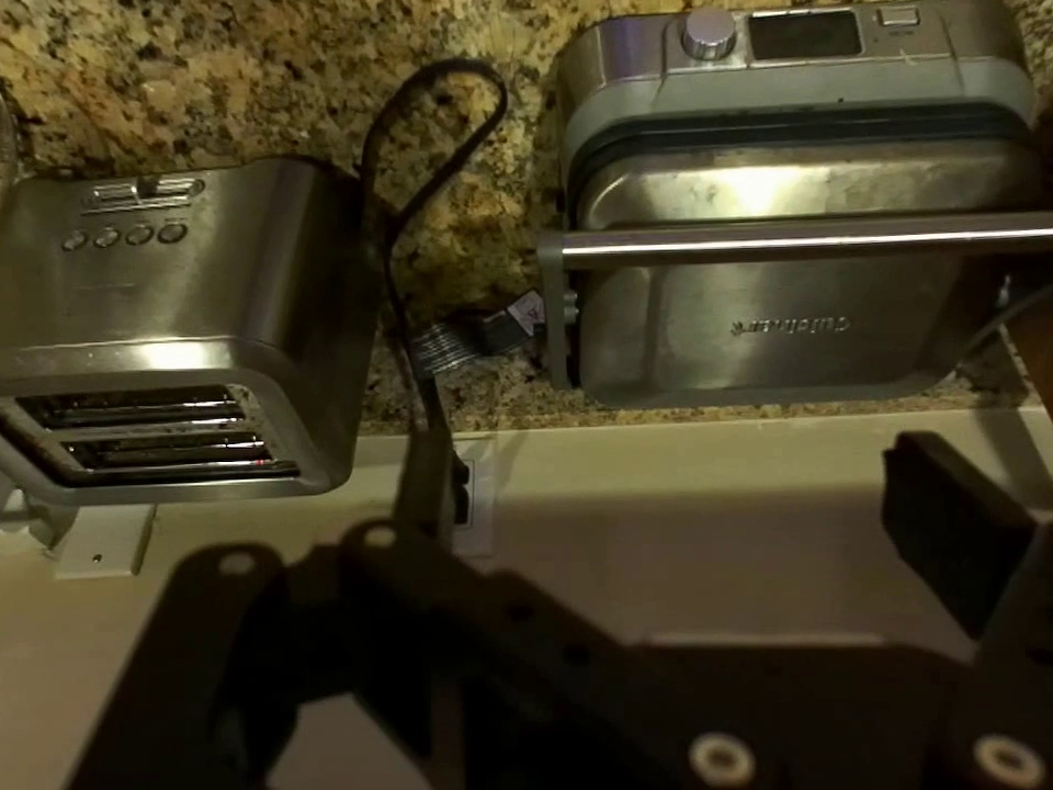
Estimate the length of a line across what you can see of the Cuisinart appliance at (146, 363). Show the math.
Physical size ≈ 24.1 cm
Edge pixels: (138, 177), (153, 501)
Size in the image = √((153 − 138)² + (501 − 177)²) = 324 px
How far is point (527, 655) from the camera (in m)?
0.085
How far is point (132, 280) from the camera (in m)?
0.527
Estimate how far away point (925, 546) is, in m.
0.146
